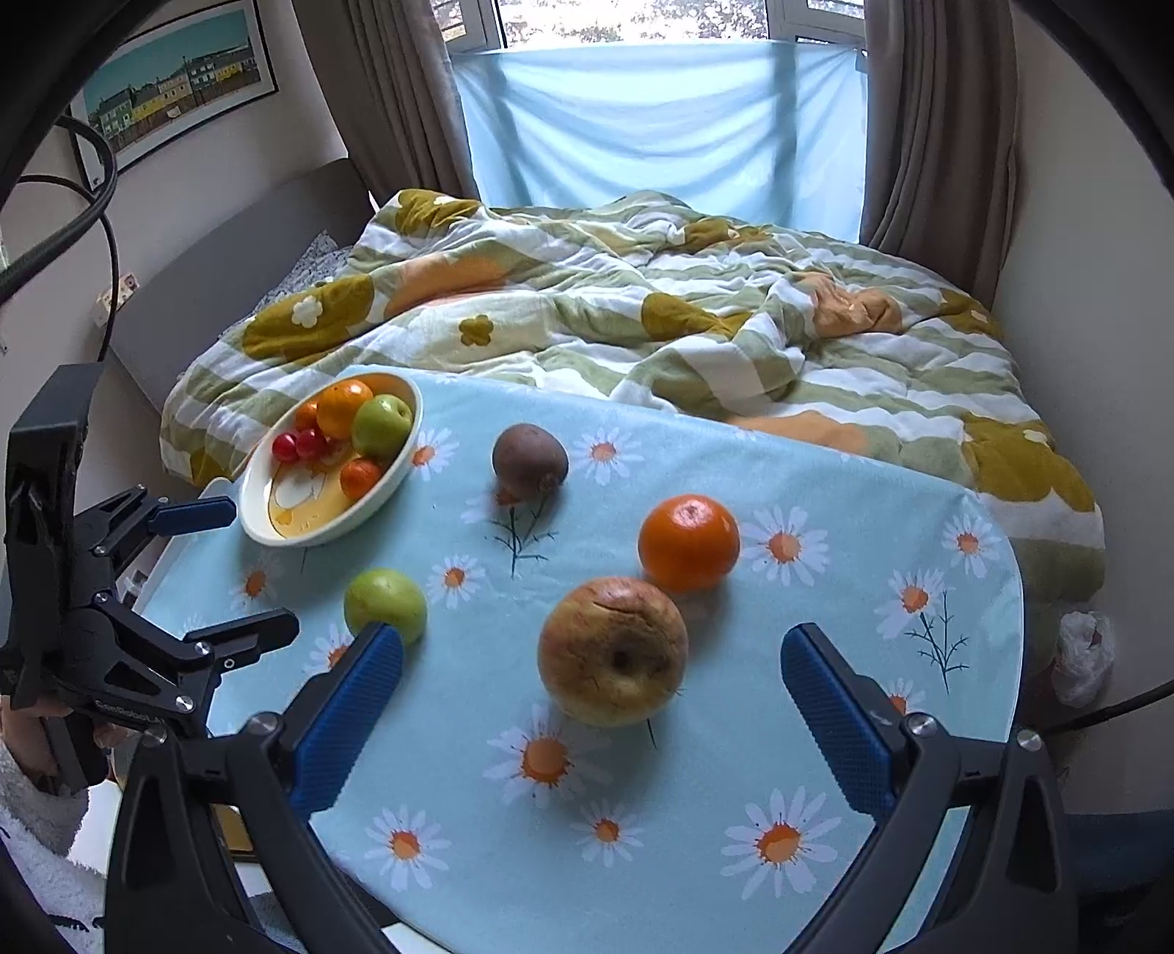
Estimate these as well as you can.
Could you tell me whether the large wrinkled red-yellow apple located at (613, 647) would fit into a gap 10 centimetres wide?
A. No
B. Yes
B.
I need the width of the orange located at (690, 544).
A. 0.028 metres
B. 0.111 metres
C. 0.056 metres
C.
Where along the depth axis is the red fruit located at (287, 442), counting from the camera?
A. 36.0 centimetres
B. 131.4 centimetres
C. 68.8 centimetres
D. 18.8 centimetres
A.
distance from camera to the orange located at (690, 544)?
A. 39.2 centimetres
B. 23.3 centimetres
B.
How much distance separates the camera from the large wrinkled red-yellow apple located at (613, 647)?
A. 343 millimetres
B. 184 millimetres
B.
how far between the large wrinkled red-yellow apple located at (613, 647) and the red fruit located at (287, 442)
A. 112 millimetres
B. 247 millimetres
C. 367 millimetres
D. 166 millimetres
C.
